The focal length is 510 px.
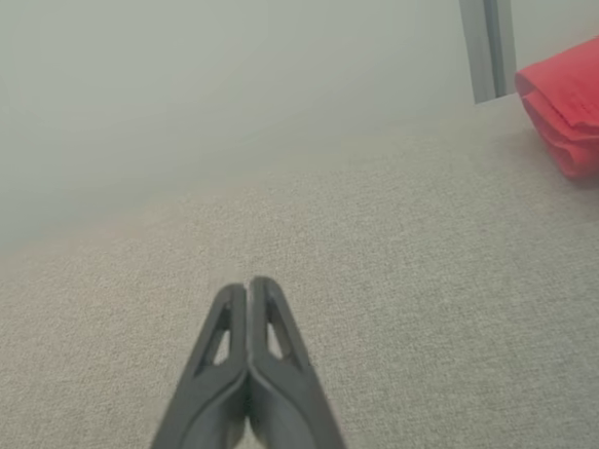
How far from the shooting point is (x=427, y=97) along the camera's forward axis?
816mm

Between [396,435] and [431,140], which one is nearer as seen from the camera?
[396,435]

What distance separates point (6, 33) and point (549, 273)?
0.82 meters

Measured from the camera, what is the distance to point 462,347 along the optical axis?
24.7 cm

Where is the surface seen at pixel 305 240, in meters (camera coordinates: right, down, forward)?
(0.004, 0.012, 0.362)

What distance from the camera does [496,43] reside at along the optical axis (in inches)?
30.63

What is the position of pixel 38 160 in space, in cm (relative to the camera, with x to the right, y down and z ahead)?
(-46.3, -11.4, 86.0)

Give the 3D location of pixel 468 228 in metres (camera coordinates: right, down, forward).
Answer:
(0.102, 0.003, 0.324)

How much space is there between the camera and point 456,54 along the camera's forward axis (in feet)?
2.58

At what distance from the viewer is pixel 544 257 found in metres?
0.28

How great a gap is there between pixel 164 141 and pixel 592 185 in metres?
0.67

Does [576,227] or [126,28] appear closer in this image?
[576,227]

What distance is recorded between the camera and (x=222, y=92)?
2.648 feet

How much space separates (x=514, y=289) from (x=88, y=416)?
0.24 meters

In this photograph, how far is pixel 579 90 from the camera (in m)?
0.34

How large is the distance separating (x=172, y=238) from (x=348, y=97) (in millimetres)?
471

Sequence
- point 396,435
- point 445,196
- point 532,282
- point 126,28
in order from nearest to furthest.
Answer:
point 396,435
point 532,282
point 445,196
point 126,28

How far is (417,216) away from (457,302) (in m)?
0.09

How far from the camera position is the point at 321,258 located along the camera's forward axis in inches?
13.30

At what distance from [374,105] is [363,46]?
9.1 centimetres

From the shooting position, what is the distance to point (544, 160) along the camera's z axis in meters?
0.37

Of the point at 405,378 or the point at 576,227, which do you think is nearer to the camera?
the point at 405,378

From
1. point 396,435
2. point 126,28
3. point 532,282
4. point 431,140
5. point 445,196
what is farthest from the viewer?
point 126,28
